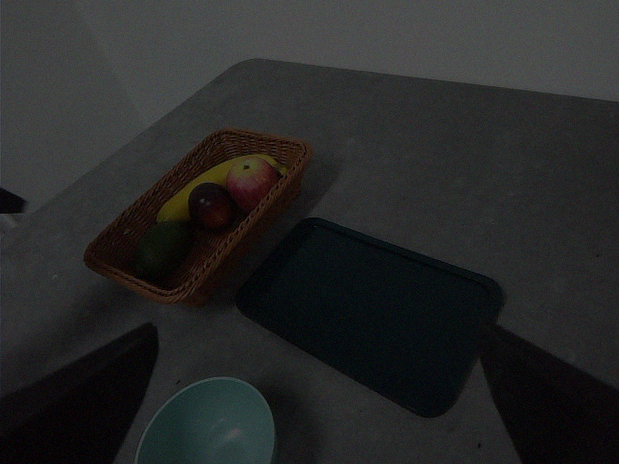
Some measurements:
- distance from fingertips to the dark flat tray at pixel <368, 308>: 36.4 centimetres
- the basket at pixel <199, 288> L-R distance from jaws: 13.3 centimetres left
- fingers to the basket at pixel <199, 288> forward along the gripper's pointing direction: 33.1 centimetres
